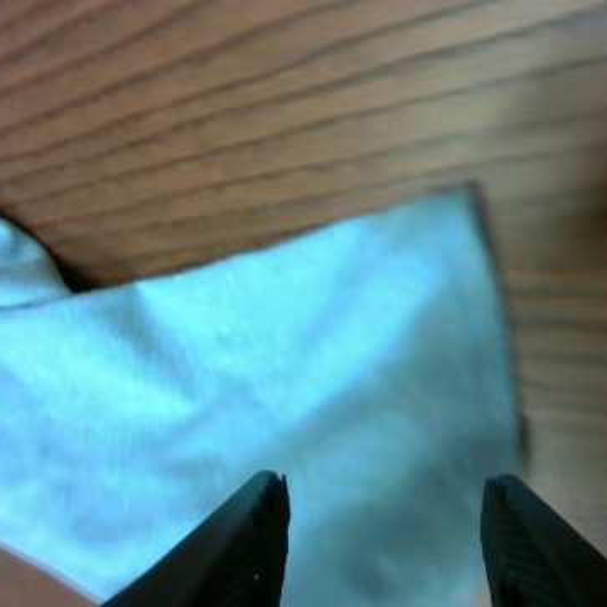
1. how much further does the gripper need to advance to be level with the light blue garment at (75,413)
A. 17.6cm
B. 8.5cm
B
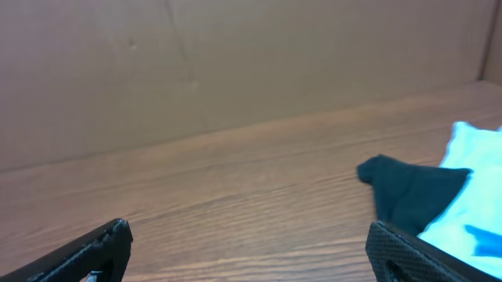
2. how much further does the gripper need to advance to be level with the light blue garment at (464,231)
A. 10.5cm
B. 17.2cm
A
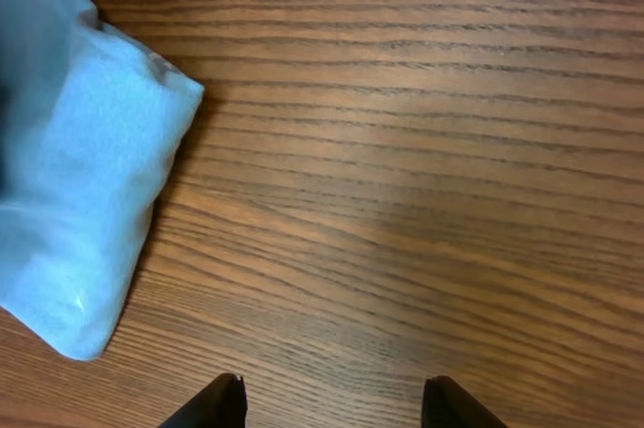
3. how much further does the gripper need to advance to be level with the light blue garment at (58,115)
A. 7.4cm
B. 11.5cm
B
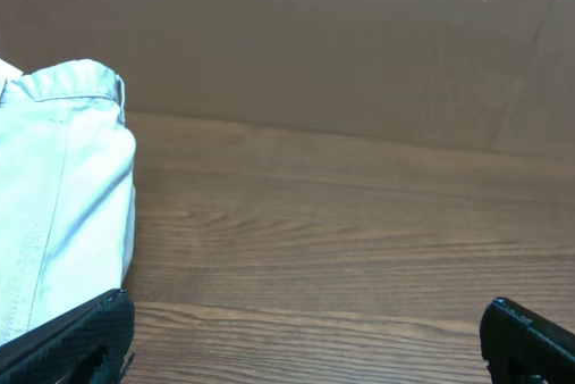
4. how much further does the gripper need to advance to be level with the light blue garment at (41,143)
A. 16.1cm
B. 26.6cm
A
